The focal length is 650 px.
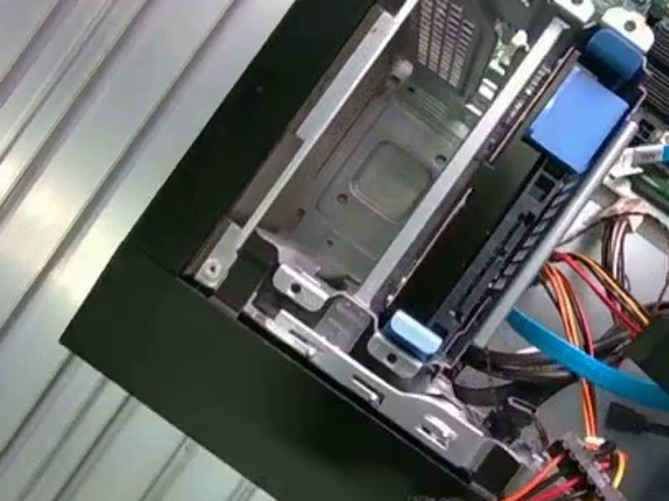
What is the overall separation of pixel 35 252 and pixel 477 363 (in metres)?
0.253

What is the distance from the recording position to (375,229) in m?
0.355

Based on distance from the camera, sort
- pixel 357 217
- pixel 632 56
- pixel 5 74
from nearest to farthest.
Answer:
pixel 632 56
pixel 357 217
pixel 5 74

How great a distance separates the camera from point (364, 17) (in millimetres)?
188

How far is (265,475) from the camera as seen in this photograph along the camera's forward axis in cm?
18.5

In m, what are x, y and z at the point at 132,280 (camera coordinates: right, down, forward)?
(-0.057, 0.009, 0.190)

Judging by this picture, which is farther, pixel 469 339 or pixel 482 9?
pixel 482 9

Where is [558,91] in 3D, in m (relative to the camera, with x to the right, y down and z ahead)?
(0.068, -0.049, 0.194)

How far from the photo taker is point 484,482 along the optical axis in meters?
0.182

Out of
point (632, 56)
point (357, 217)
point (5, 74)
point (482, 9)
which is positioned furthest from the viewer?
point (5, 74)

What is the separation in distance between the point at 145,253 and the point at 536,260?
119 mm

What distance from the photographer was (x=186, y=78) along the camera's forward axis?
37.4cm

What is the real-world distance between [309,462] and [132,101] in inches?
10.31

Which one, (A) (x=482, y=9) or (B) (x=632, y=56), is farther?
(A) (x=482, y=9)

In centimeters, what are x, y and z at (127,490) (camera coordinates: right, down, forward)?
(-11.5, 13.4, 36.9)

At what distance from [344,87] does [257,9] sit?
0.204 metres

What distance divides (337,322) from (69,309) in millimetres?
230

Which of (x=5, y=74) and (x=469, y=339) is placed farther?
(x=5, y=74)

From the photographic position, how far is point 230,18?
1.222 feet

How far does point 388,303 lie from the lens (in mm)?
202

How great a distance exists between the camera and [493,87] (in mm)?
294

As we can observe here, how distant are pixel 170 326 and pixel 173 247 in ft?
0.073

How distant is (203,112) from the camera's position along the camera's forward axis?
1.220 ft
